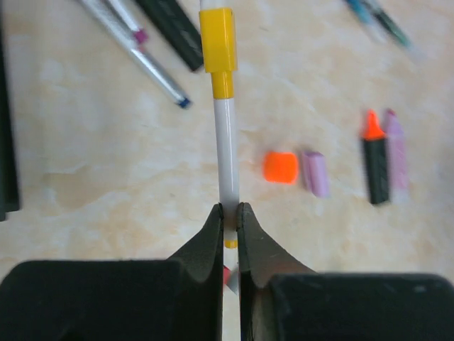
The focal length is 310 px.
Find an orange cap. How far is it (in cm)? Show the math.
Pixel: (281, 168)
Edges: (279, 182), (282, 153)
Apparent size = √((282 − 279)² + (182 − 153)²) = 29 px
Actual size ≈ 2.4 cm
Distance from the camera = focal length × actual size ÷ apparent size = 310 × 2.4 ÷ 29 = 25.7 cm
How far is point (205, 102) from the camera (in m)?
0.251
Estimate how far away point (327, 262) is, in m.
0.312
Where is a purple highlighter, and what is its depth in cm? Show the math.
Pixel: (313, 159)
Edges: (311, 151), (319, 196)
Apparent size = √((319 − 311)² + (196 − 151)²) = 46 px
Actual size ≈ 4.2 cm
Distance from the camera = focal length × actual size ÷ apparent size = 310 × 4.2 ÷ 46 = 28.3 cm
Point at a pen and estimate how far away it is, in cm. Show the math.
Pixel: (373, 136)
Edges: (371, 109), (379, 203)
Apparent size = √((379 − 371)² + (203 − 109)²) = 94 px
Actual size ≈ 9.9 cm
Distance from the camera = focal length × actual size ÷ apparent size = 310 × 9.9 ÷ 94 = 32.6 cm
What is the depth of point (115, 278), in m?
0.034
